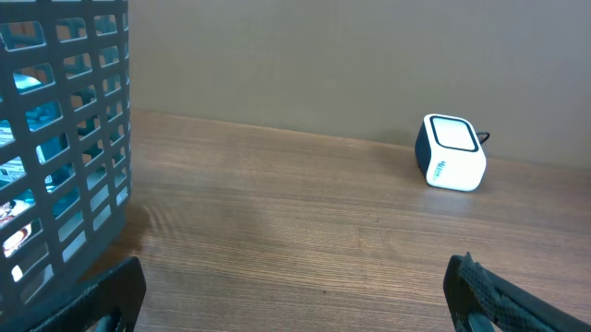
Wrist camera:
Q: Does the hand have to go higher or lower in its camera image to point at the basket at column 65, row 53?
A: up
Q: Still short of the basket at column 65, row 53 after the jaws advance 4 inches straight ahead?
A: yep
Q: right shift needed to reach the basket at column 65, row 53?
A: nope
